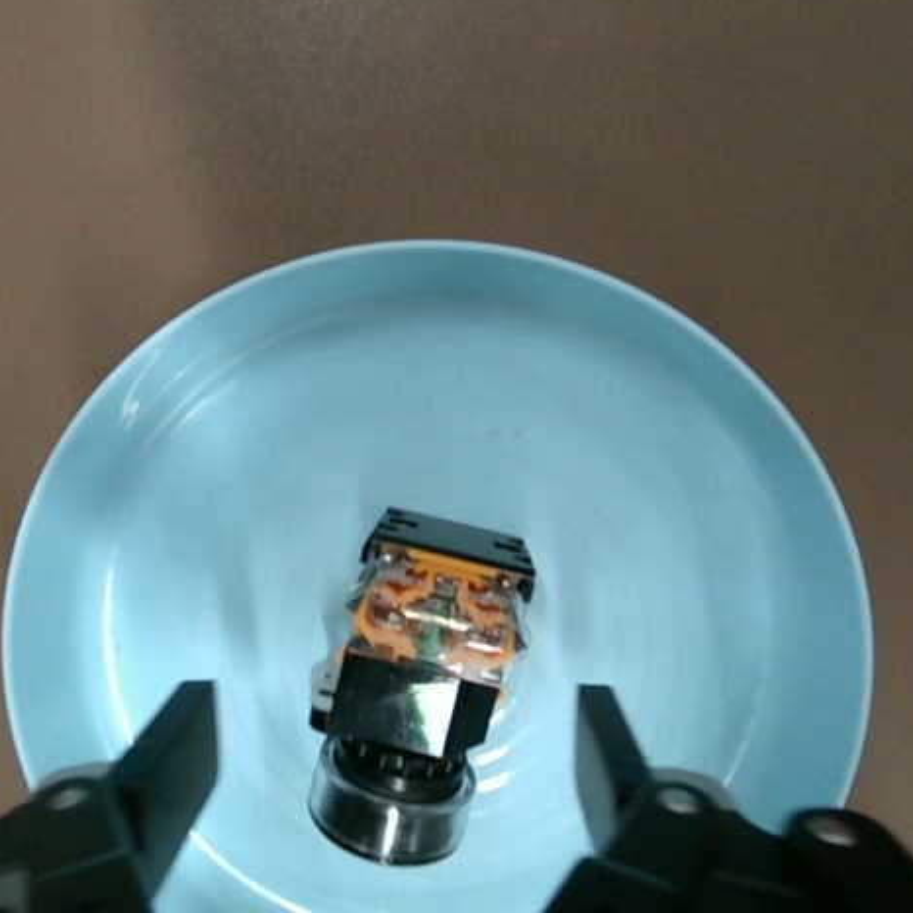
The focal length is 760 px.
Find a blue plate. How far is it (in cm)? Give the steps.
Location: (437, 365)
Opposite edges: (8, 576), (863, 576)
Span in pixels = 863 - 8 = 855 px
Actual span ≈ 17.8 cm
Distance from the camera = focal length * actual span / span in pixels = 760 * 17.8 / 855 = 15.8 cm
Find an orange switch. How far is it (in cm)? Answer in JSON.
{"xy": [433, 639], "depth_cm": 14.8}
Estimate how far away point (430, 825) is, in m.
0.151
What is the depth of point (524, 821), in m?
0.181
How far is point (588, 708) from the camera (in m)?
0.144
